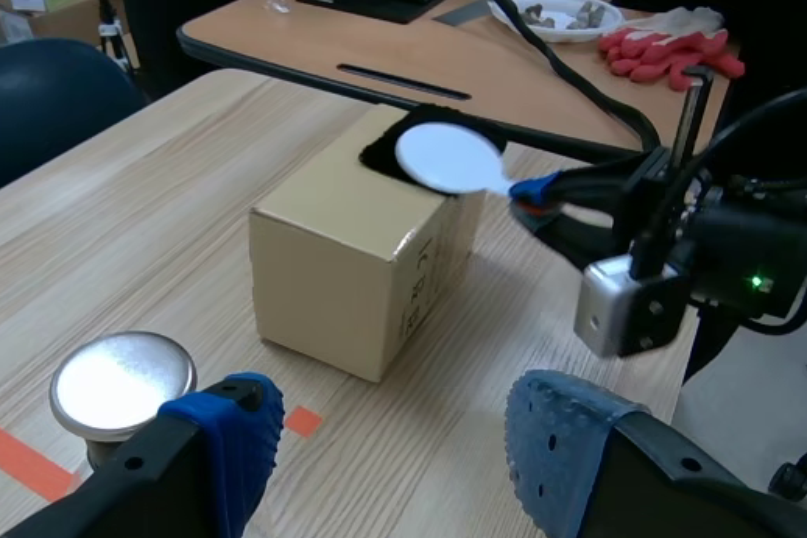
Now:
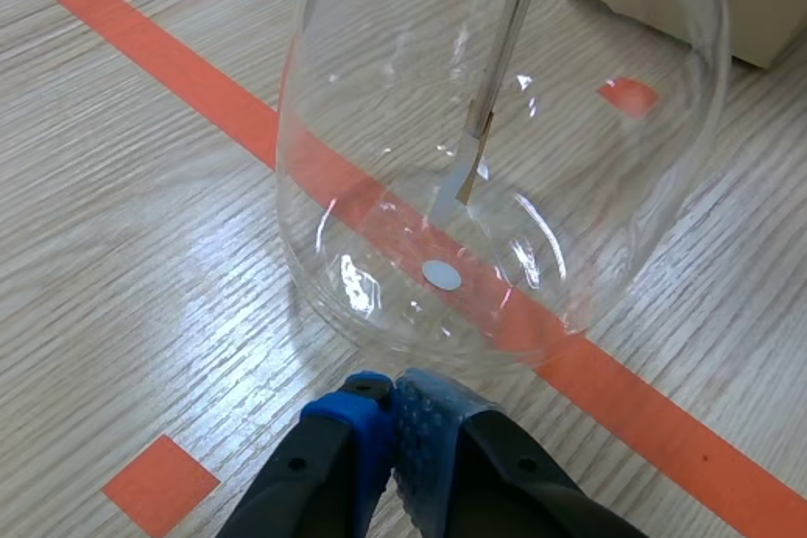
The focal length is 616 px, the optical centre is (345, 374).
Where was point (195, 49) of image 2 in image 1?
[35, 446]
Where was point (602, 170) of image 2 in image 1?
[281, 479]
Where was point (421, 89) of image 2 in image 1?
hidden
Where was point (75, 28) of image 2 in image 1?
out of view
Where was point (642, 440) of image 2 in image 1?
out of view
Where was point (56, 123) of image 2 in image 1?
out of view
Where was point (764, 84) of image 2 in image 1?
[379, 393]
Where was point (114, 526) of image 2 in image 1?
out of view
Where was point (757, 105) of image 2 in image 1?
[375, 409]
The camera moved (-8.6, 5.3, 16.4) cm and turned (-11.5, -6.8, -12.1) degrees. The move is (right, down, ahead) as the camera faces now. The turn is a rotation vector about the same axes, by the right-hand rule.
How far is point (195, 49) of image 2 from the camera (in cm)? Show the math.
Match in image 1: (35, 446)
Lens distortion: small
Corrected for the turn = (35, 446) rotated by (11.5, 6.8, 12.1) degrees = (125, 266)
Disparity in y = 266 - 49 = 217 px
Pixels from centre = 266 - 374 = -108 px
Depth = (focal length · move down - pixels from centre · move ahead) / disparity = (616 · 5.3 - (-108) · 16.4) / 217 = (3264.8 - (-1771.2)) / 217 = 5036 / 217 = 23.2 cm
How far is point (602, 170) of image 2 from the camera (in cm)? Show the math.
Match in image 1: (281, 479)
Lens distortion: small
Corrected for the turn = (281, 479) rotated by (11.5, 6.8, 12.1) degrees = (347, 347)
Disparity in x = 347 - 602 = -255 px
Pixels from centre = 347 - 345 = 2 px
Depth = (focal length · move right - pixels from centre · move ahead) / disparity = (616 · (-8.6) - 2 · 16.4) / (-255) = (-5297.6 - 32.8) / (-255) = -5330.4 / (-255) = 20.9 cm
